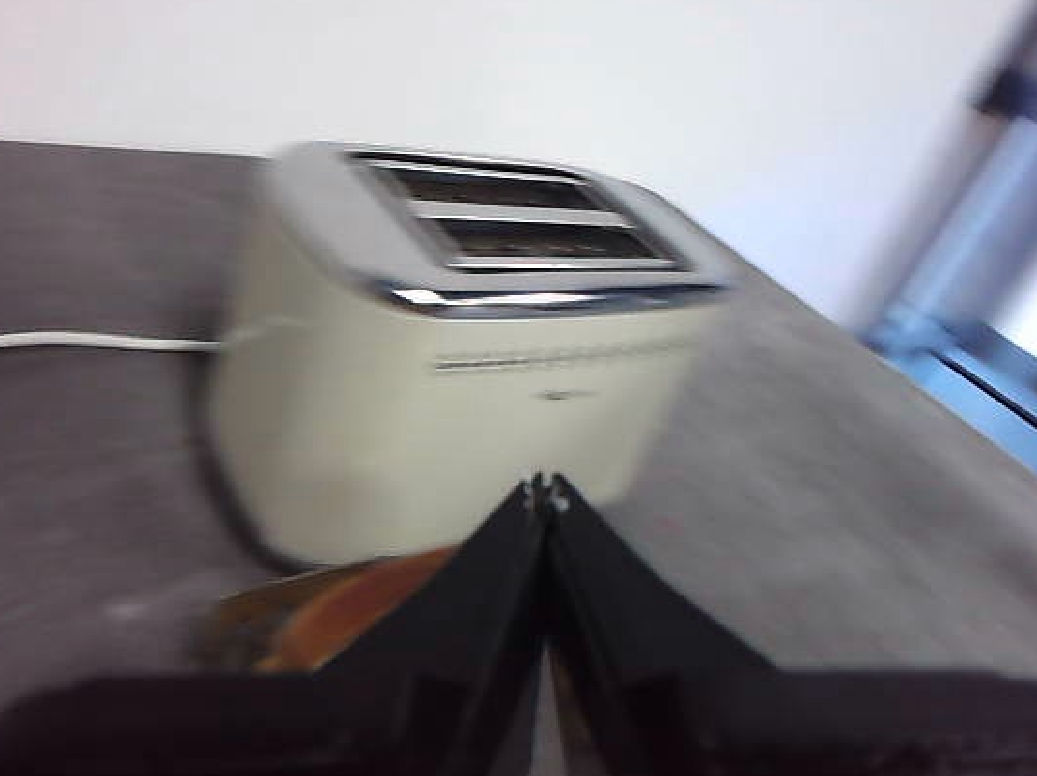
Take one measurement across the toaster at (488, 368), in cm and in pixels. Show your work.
True size ≈ 24.1 cm
Opposite edges: (225, 343), (676, 387)
Apparent size = √((676 − 225)² + (387 − 343)²) = 453 px
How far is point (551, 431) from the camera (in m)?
0.443
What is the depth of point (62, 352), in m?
0.512
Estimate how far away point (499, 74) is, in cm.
94.4
